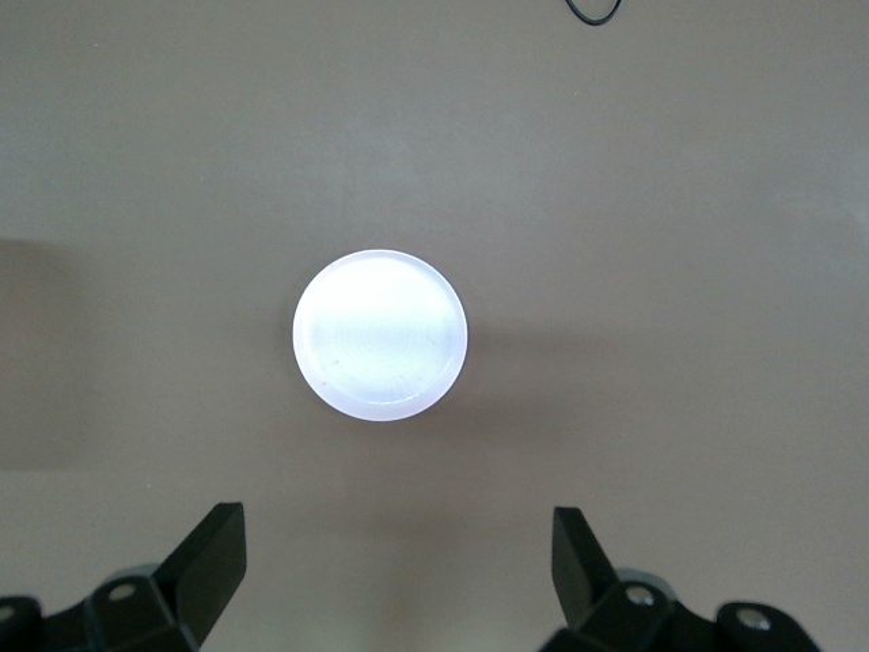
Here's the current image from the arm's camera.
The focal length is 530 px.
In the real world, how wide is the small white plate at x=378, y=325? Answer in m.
I'd put it at 0.183 m.
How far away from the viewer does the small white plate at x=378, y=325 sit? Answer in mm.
562 mm, roughly.
